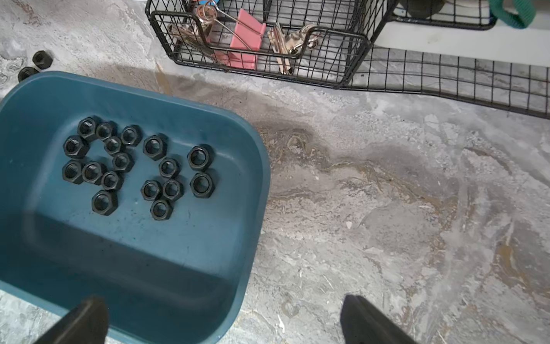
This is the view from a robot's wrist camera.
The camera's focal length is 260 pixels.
### Could you estimate how far pixel (192, 253) is from the camera, in mm?
233 millimeters.

### Between pixel (121, 123) and pixel (5, 153), what's the distance, in mm?
104 millimeters.

### distance from camera to pixel (121, 123), in mm?
247 millimeters.

### What is the Euclidean distance between pixel (79, 11) and pixel (227, 168), in mm?
279 millimeters.

### Give the 3D distance separating pixel (426, 221) and pixel (263, 114). Give it in mm.
172 millimeters.

### What's the distance from my viewpoint to pixel (263, 114), in mm?
270 millimeters.

### From the camera's point of view, is pixel (227, 168) more than 340 millimeters away?
No.

### Is pixel (5, 153) nearer to the camera than pixel (79, 11), or the other way round?
Pixel (5, 153).

